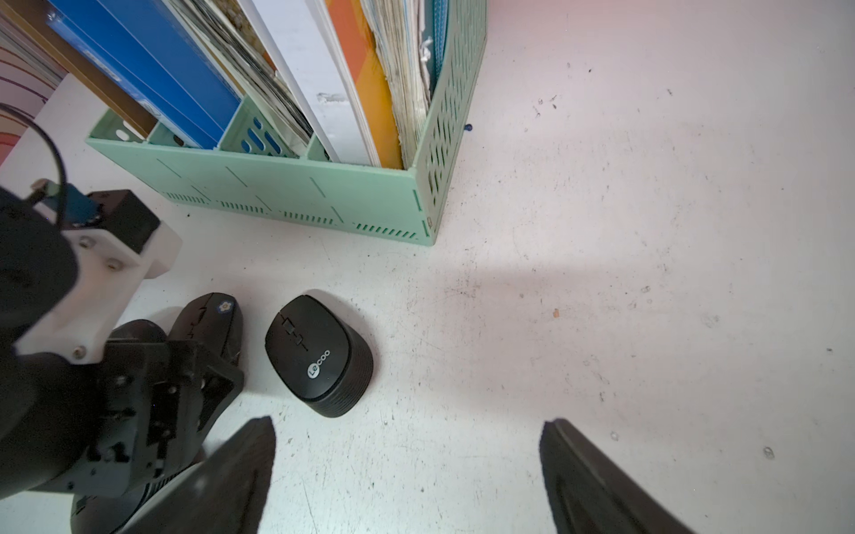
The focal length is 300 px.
How much distance separates the camera from the black mouse located at (319, 354) in inches? Leave out the unit.
8.5
